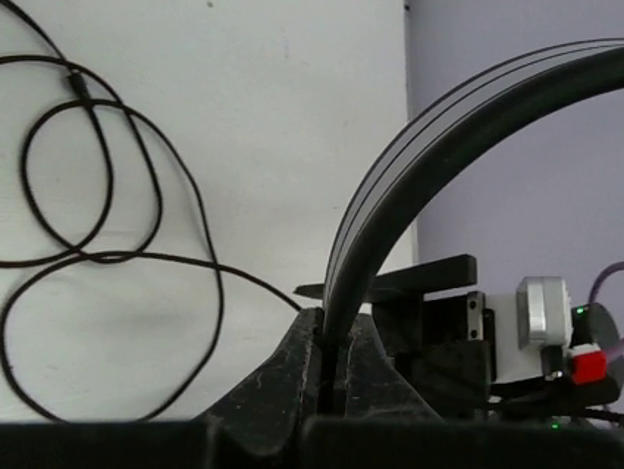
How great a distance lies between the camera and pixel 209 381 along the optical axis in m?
0.542

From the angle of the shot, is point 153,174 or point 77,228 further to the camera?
point 153,174

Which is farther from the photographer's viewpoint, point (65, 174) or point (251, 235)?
point (251, 235)

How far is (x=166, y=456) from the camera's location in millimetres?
34

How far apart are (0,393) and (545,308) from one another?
363mm

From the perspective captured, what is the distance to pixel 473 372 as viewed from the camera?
1.190ft

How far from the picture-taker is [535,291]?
343 millimetres

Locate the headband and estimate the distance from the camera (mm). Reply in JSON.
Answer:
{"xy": [489, 91], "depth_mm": 116}

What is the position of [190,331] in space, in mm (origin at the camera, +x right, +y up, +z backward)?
(-109, -88, -529)

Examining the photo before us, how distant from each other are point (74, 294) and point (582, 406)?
1.260 feet

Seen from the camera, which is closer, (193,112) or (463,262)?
(463,262)

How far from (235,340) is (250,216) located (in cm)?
12.5

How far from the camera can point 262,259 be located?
60.8 cm

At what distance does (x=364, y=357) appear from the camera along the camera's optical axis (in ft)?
0.341

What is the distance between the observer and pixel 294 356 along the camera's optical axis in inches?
4.16

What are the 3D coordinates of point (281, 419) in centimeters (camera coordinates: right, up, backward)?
(-0.4, -2.5, -7.7)

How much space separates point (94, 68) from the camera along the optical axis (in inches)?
18.61

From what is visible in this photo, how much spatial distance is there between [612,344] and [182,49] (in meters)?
0.443
